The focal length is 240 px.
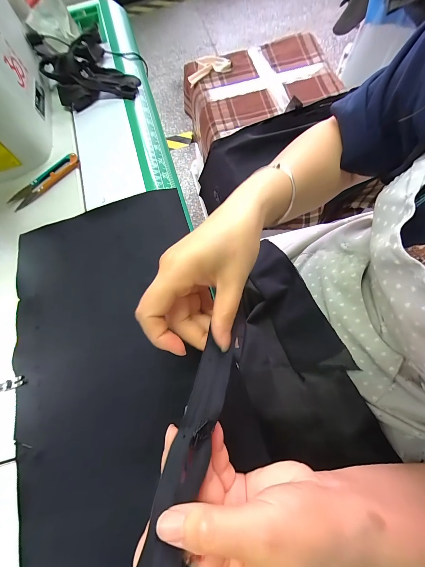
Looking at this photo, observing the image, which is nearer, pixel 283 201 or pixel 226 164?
pixel 283 201

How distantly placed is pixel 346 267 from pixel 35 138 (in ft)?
1.439

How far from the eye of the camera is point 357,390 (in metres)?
0.295

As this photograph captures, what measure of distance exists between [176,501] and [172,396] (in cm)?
8.0

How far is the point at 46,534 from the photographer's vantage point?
19.0 cm

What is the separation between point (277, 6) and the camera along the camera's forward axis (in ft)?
4.565

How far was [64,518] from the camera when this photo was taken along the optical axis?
7.56 inches

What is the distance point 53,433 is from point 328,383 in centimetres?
30.3

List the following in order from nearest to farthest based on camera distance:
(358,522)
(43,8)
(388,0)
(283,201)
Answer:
(358,522) → (283,201) → (43,8) → (388,0)

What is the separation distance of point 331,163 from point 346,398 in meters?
0.272

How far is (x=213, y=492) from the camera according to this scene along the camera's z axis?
0.517 ft

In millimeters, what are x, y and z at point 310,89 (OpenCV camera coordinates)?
(293, -580, 716)

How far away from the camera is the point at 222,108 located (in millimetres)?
700

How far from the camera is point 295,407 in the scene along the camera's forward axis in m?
0.296

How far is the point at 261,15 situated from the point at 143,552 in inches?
83.17

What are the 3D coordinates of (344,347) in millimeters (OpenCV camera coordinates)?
(172, 83, 312)

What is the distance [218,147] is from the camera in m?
0.650

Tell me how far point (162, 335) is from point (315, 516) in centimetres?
13.5

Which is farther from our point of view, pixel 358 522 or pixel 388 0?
pixel 388 0

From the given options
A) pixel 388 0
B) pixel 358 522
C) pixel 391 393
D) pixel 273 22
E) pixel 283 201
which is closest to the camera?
pixel 358 522

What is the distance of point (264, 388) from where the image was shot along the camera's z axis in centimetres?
31.2

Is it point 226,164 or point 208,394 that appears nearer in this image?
point 208,394

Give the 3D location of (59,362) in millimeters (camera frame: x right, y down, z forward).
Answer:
(-152, 78, 238)
